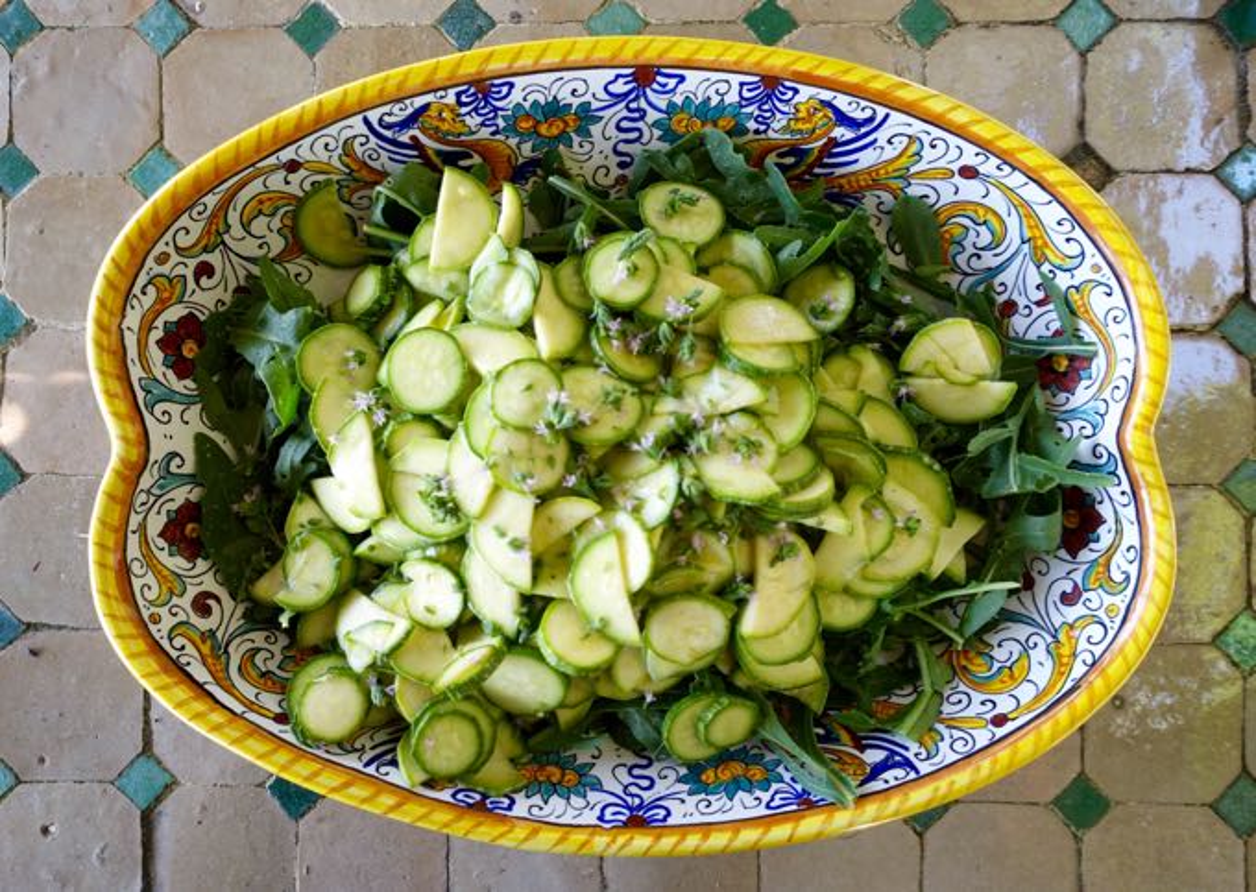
(1) Estimate the camera's range to the zucchini salad at [625, 462]. I need it in meters.
Solution: 0.587 meters
(2) Estimate the camera's range to the oval ceramic platter at [599, 143]. I need it in meters.
Solution: 0.639 meters
(3) the oval ceramic platter at [599, 143], width
I need it in meters.
Solution: 0.423 meters
(4) Please, the length of the zucchini salad at [625, 462] (meters)?
Solution: 0.356 meters
(5) Measure the oval ceramic platter at [599, 143] to the zucchini salad at [625, 462], straight line. I need it in meters.
Solution: 0.142 meters
